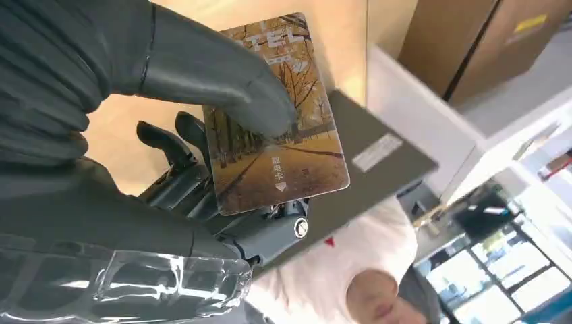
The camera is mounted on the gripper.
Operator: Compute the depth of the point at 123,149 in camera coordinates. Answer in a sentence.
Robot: It's 16.4 inches away.
